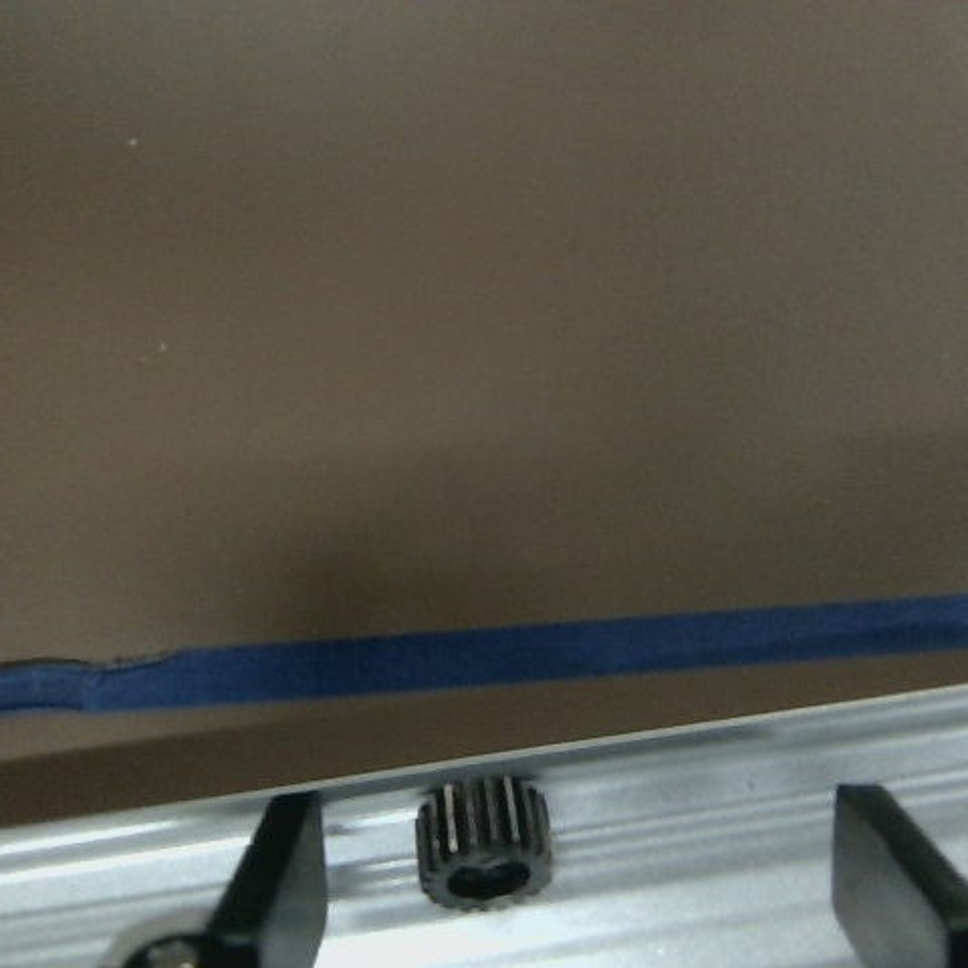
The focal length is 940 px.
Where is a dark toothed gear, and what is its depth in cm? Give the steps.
Pixel: (480, 827)
Edges: (417, 848), (550, 837)
Span in the image = sqrt((550 - 417)^2 + (848 - 837)^2) = 133 px
Actual span ≈ 2.1 cm
Distance from the camera = focal length * actual span / span in the image = 940 * 2.1 / 133 = 14.8 cm
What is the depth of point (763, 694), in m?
0.17
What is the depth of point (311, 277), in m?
0.18
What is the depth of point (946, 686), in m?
0.16
